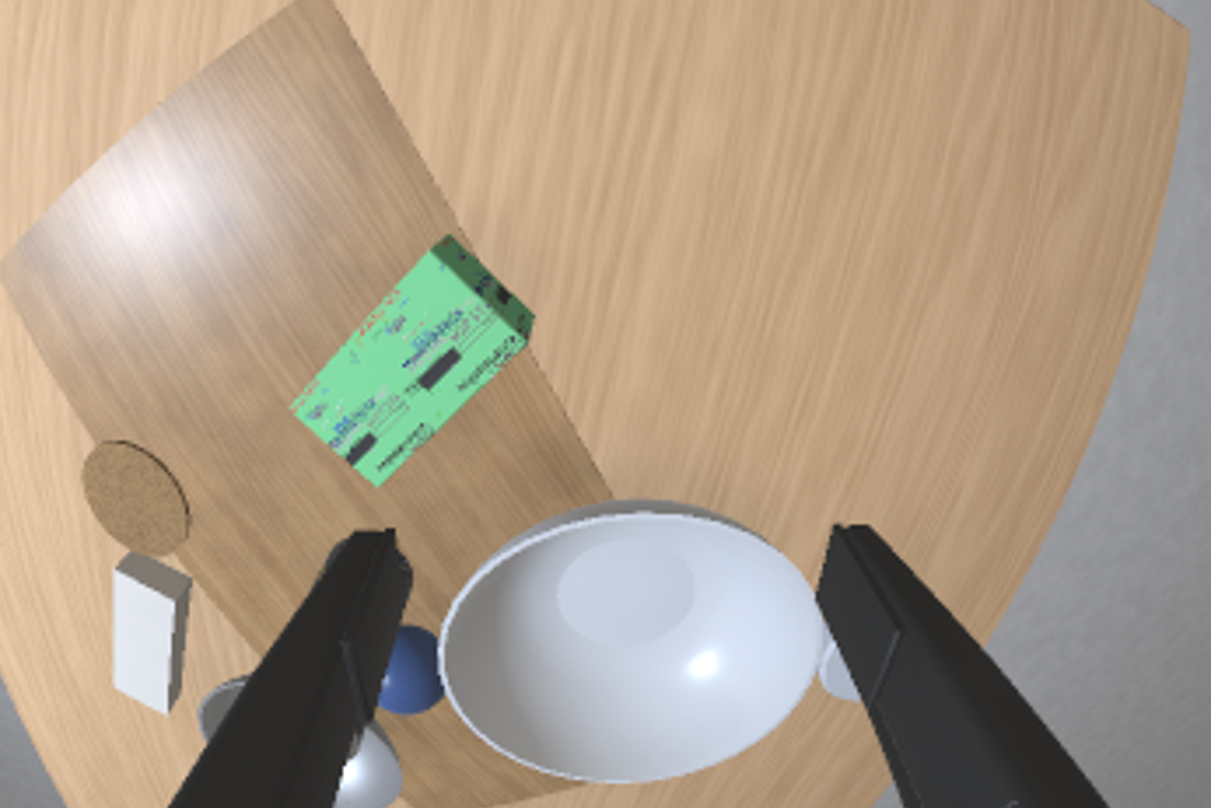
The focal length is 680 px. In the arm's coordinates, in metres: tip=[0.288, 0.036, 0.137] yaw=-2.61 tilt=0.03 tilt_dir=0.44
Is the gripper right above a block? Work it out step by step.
Block: pixel (148, 631)
Going straight down, the gripper lands at: (592, 273)
Gap right in the image ≈ -0.297 m
Gap up in the image ≈ -0.236 m
Image right, in the arm's axes = (cos(yaw), sin(yaw)) = (cos(-2.61), sin(-2.61)) = (-0.862, -0.507)
Image up, in the arm's axes = (-sin(yaw), cos(yaw)) = (0.507, -0.862)
Move = gap right · image right + gap up · image up = -0.297 · (-0.862, -0.507) + (-0.236) · (0.507, -0.862) = (0.136, 0.354) m
Target = tip + move = (0.288, 0.036) + (0.136, 0.354) = (0.424, 0.390) m
Length of the move = √(0.136² + 0.354²) = 0.379 m
Lined up (within 0.02 m)? 0.379 ≥ 0.02, so no
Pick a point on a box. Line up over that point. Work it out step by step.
Box: pixel (414, 362)
Going straight down, the gripper lands at: (592, 273)
Gap right in the image ≈ -0.078 m
Gap up in the image ≈ -0.030 m
Image right, in the arm's axes = (cos(yaw), sin(yaw)) = (cos(-2.61), sin(-2.61)) = (-0.862, -0.507)
Image up, in the arm's axes = (-sin(yaw), cos(yaw)) = (0.507, -0.862)
Move = gap right · image right + gap up · image up = -0.078 · (-0.862, -0.507) + (-0.030) · (0.507, -0.862) = (0.052, 0.065) m
Target = tip + move = (0.288, 0.036) + (0.052, 0.065) = (0.340, 0.101) m
Length of the move = √(0.052² + 0.065²) = 0.083 m
Lined up to begin with (within 0.02 m)? 0.083 ≥ 0.02, so no
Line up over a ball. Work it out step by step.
Ball: pixel (411, 673)
Going straight down, the gripper lands at: (592, 273)
Gap right in the image ≈ -0.097 m
Gap up in the image ≈ -0.214 m
Image right, in the arm's axes = (cos(yaw), sin(yaw)) = (cos(-2.61), sin(-2.61)) = (-0.862, -0.507)
Image up, in the arm's axes = (-sin(yaw), cos(yaw)) = (0.507, -0.862)
Move = gap right · image right + gap up · image up = -0.097 · (-0.862, -0.507) + (-0.214) · (0.507, -0.862) = (-0.025, 0.234) m
Target = tip + move = (0.288, 0.036) + (-0.025, 0.234) = (0.263, 0.270) m
Length of the move = √((-0.025)² + 0.234²) = 0.235 m
Lined up to begin with (within 0.02 m)? 0.235 ≥ 0.02, so no
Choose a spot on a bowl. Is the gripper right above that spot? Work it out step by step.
Bowl: pixel (631, 641)
Going straight down, the gripper lands at: (592, 273)
Gap right in the image ≈ 0.030 m
Gap up in the image ≈ -0.224 m
Image right, in the arm's axes = (cos(yaw), sin(yaw)) = (cos(-2.61), sin(-2.61)) = (-0.862, -0.507)
Image up, in the arm's axes = (-sin(yaw), cos(yaw)) = (0.507, -0.862)
Move = gap right · image right + gap up · image up = 0.030 · (-0.862, -0.507) + (-0.224) · (0.507, -0.862) = (-0.139, 0.178) m
Target = tip + move = (0.288, 0.036) + (-0.139, 0.178) = (0.149, 0.214) m
Length of the move = √((-0.139)² + 0.178²) = 0.226 m
Lined up (within 0.02 m)? 0.226 ≥ 0.02, so no
